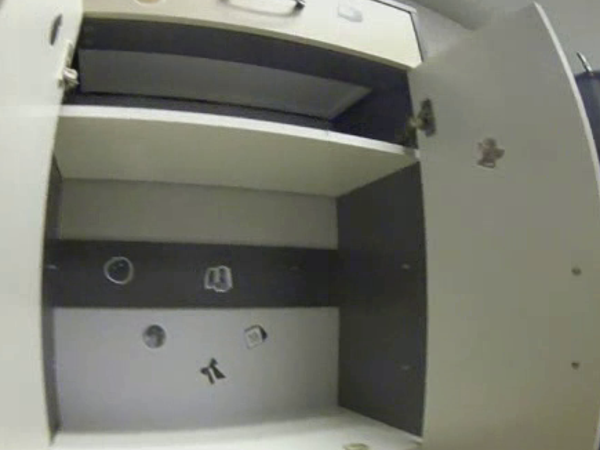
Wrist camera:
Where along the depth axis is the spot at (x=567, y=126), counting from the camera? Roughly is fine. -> Looks like 385 mm.
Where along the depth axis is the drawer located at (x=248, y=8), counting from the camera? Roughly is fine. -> Looks like 544 mm.
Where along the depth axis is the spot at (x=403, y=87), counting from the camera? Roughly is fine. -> Looks like 653 mm.
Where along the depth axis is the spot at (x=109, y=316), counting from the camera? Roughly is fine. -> Looks like 637 mm.
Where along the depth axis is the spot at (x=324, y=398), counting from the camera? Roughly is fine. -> Looks like 765 mm.
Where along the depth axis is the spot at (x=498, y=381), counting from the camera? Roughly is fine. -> Looks like 429 mm.
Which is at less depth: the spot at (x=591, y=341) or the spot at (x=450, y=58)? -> The spot at (x=591, y=341) is in front.
